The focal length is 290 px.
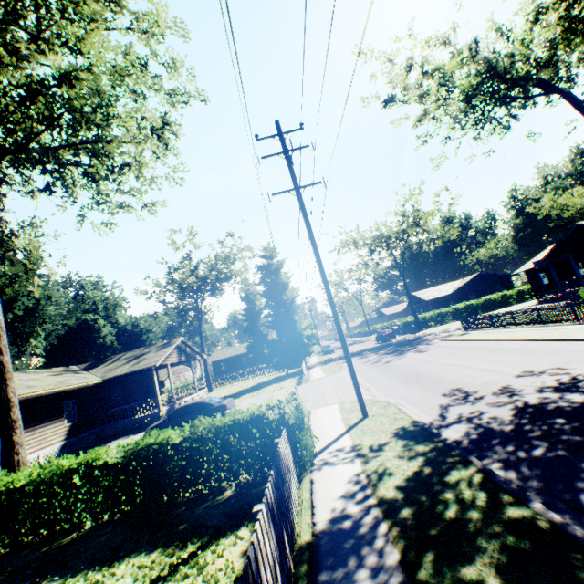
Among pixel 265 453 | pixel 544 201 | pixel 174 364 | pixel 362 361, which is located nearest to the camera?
pixel 265 453

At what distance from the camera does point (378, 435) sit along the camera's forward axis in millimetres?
8031

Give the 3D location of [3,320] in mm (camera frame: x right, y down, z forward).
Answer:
(-10540, 1049, 10656)

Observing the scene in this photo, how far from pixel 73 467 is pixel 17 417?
5.15 m

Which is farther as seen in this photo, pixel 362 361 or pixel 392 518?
pixel 362 361

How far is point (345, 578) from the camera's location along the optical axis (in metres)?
3.70

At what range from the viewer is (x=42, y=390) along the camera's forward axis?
682 inches

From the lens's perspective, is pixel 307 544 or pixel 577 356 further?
pixel 577 356

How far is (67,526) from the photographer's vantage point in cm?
792

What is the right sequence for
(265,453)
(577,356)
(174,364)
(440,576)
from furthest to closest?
(174,364)
(577,356)
(265,453)
(440,576)

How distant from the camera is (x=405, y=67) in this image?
1700 centimetres

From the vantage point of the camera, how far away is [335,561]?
402cm

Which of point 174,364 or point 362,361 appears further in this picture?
point 174,364

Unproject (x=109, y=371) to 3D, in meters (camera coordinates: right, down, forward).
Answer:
(-14.89, 6.50, 23.77)

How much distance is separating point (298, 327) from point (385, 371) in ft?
52.4

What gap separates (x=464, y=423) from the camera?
7531 mm

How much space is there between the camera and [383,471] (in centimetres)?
606

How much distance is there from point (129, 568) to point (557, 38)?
30.1m

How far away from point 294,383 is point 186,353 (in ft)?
39.6

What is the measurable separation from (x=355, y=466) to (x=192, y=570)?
3.63 m

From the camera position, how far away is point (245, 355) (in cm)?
6688

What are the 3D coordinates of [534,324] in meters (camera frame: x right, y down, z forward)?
(16.23, 2.17, 19.56)

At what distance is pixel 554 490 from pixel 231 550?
5.18m
